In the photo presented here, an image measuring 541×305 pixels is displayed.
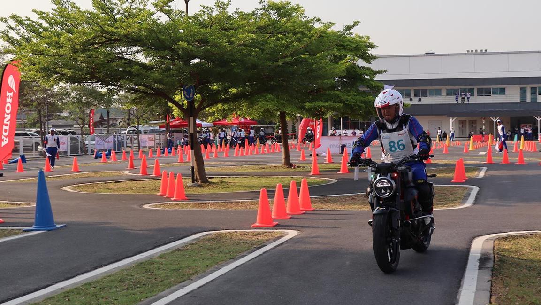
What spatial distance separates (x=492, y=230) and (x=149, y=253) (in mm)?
5170

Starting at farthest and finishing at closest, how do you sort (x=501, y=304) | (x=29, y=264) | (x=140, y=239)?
(x=140, y=239) → (x=29, y=264) → (x=501, y=304)

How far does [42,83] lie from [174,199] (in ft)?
18.2

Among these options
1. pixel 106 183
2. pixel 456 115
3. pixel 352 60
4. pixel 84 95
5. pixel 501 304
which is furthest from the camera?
pixel 456 115

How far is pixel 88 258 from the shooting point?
8135 mm

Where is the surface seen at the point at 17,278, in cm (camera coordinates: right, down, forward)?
(-287, 142, 700)

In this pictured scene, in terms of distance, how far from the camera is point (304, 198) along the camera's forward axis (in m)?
12.6

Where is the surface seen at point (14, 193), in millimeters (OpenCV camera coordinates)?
(-7284, 1176, 17627)

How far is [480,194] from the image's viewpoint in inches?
585

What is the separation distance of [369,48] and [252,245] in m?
20.2

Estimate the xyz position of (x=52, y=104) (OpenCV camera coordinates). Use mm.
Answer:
(-18358, -4075, 52189)

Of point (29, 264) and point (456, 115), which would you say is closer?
point (29, 264)

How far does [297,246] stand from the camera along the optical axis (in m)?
8.56

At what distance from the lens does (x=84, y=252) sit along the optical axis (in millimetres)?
8564

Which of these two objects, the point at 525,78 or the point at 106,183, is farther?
the point at 525,78

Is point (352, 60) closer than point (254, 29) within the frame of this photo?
No

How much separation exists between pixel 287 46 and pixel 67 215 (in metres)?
8.02

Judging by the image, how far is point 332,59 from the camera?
998 inches

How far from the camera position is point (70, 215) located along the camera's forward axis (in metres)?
12.7

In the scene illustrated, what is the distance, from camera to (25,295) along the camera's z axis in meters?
6.23

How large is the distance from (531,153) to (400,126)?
1177 inches

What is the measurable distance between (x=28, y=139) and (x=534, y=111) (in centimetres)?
5666

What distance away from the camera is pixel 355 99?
24566 mm
